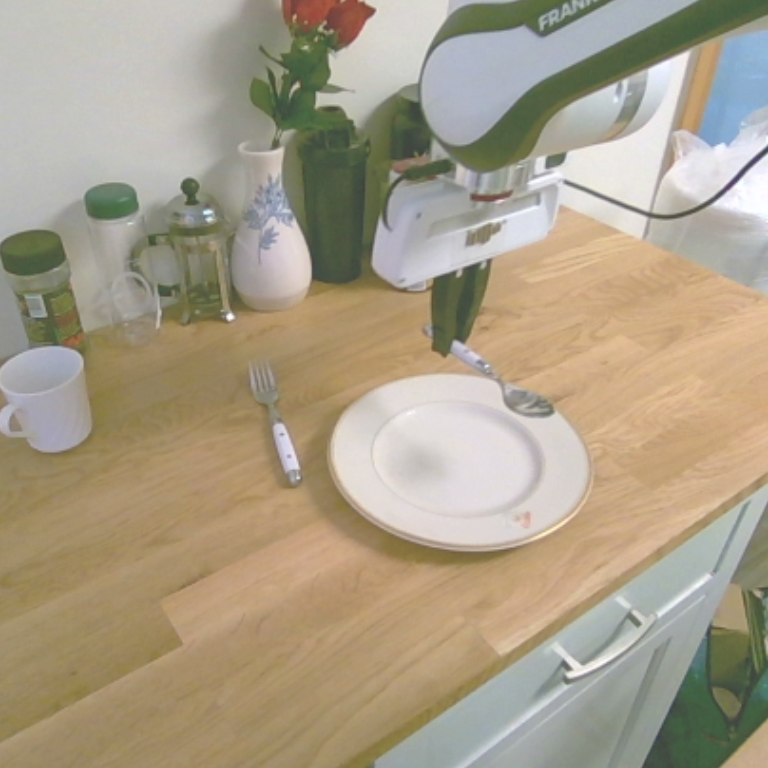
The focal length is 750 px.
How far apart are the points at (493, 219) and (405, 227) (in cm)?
10.5
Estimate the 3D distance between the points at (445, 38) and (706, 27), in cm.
15.6
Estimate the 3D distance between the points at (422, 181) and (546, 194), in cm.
14.6
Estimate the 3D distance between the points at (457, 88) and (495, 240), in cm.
23.2
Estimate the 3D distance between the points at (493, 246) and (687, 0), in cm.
32.2
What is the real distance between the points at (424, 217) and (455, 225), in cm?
4.2
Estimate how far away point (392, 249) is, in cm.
60.5
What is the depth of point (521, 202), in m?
0.67
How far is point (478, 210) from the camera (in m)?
0.64
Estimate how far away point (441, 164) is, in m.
0.60
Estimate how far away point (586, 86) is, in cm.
40.6
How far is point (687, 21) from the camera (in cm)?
35.8
